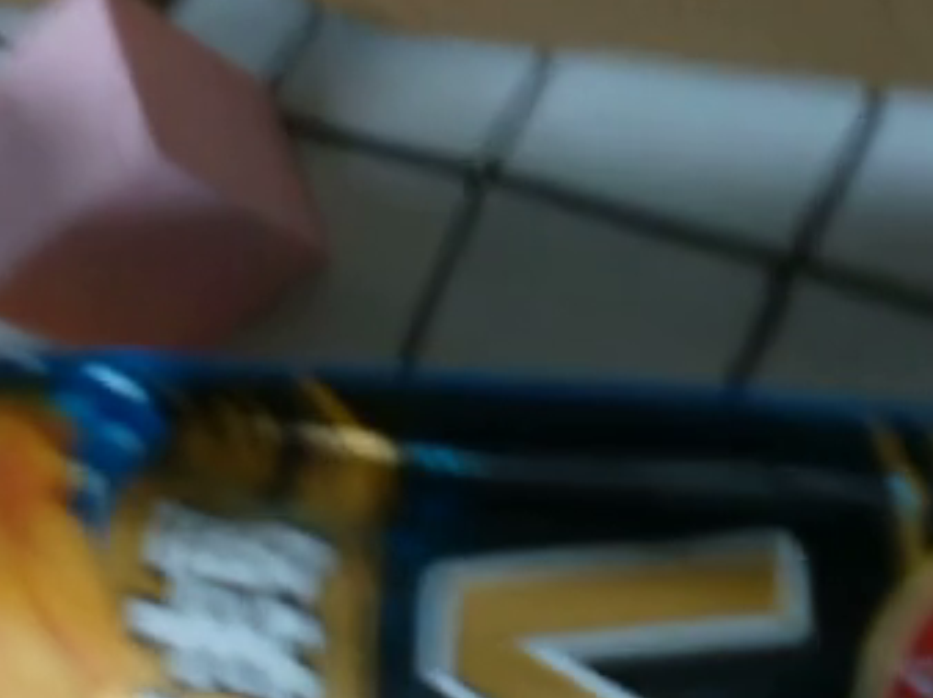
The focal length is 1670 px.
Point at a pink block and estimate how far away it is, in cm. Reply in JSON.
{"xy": [125, 172], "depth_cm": 21.0}
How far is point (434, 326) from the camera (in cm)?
22.3
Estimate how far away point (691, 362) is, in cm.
20.1
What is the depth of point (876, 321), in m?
0.190
